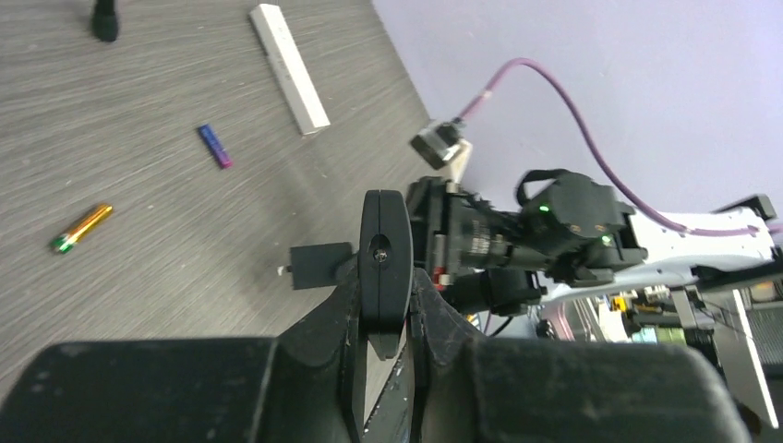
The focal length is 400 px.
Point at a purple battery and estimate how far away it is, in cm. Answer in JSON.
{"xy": [205, 131], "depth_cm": 36.7}
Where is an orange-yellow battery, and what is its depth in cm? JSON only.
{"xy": [64, 244], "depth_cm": 25.6}
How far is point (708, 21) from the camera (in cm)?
60.7
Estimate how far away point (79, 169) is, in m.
0.282
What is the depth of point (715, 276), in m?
0.489
